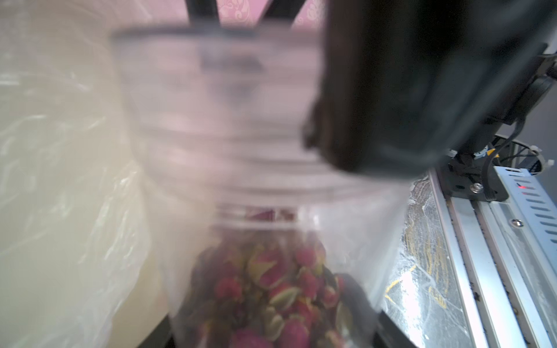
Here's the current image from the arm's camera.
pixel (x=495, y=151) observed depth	273 millimetres
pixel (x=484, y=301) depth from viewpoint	198 millimetres
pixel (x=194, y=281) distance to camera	129 millimetres
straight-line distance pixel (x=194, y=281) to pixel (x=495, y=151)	400 millimetres
